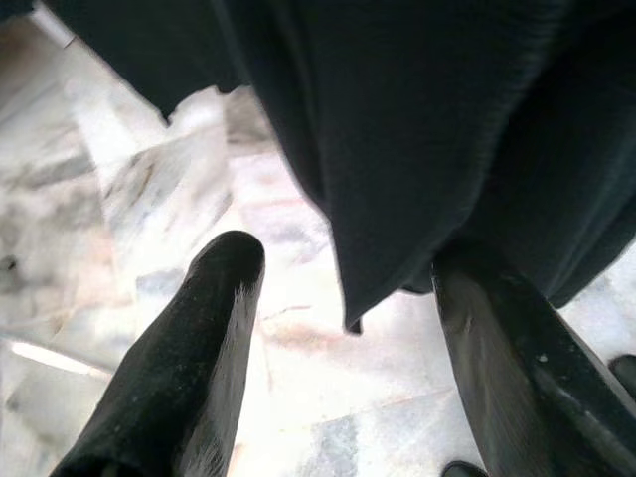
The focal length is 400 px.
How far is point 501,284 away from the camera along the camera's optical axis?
70 millimetres

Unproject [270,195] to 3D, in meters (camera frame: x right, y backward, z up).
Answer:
(-0.094, -0.796, 0.091)

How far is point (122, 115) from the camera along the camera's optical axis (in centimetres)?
95.0

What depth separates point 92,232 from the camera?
2.837ft

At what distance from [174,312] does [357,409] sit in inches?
25.93

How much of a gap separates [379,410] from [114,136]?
834 millimetres

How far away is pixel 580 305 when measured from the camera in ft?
1.967

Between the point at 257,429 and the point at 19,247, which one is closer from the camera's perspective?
the point at 257,429

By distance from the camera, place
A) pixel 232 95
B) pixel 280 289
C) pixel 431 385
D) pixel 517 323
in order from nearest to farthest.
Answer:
pixel 517 323 < pixel 431 385 < pixel 280 289 < pixel 232 95

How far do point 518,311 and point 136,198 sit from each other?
3.000 ft

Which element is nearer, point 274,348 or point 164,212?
point 274,348

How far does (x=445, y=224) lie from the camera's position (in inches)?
2.98

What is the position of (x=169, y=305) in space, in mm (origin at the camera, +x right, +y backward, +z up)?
(-26, -69, -11)

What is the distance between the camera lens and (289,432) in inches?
26.37

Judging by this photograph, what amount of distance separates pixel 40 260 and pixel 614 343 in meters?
1.096

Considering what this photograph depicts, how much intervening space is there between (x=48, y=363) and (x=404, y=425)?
0.714 meters

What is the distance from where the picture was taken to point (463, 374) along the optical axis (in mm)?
79

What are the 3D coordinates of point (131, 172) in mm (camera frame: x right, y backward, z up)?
(-419, -890, 154)

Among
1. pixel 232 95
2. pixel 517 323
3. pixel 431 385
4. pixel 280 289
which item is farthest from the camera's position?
pixel 232 95

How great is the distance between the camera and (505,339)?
63 mm

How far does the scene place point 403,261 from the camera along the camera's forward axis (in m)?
0.087

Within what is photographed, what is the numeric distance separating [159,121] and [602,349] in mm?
959

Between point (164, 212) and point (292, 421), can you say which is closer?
point (292, 421)
